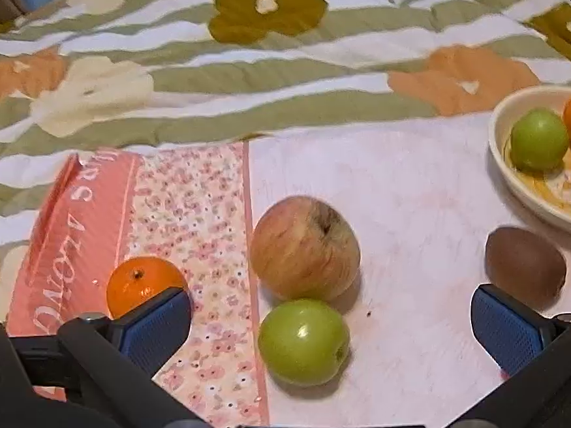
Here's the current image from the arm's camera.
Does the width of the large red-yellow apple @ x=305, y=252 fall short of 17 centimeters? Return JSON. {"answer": true}
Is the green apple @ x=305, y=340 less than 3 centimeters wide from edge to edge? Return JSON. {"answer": false}
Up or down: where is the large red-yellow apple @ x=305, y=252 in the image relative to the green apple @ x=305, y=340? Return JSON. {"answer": "up"}
